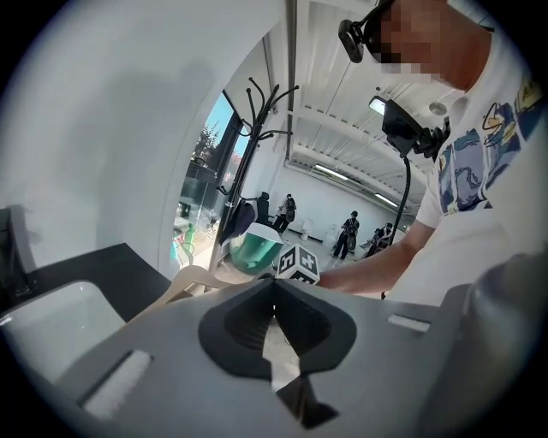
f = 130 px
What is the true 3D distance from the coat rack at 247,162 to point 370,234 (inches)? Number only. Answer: 201.9
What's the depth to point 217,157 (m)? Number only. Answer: 1.238
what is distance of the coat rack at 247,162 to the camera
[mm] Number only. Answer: 644
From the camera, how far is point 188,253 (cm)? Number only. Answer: 92.4
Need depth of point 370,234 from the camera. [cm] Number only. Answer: 411.4
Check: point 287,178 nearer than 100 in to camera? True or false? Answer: false
